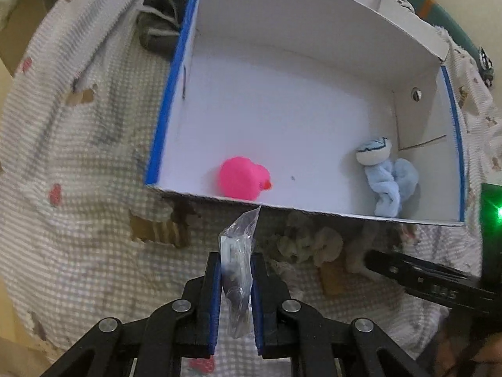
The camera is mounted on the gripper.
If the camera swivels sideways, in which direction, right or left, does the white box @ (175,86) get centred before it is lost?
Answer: left
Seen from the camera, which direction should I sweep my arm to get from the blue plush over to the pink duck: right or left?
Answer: left
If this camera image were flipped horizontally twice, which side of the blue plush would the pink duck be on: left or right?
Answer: left
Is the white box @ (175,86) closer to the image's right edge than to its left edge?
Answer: no
